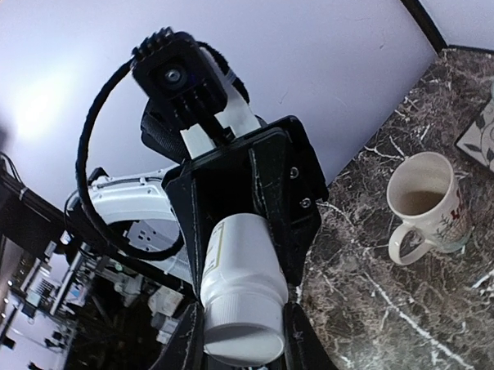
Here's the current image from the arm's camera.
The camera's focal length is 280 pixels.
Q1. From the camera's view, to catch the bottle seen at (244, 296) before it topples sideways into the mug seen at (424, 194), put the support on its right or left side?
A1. right

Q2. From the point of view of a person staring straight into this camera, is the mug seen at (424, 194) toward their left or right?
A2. left

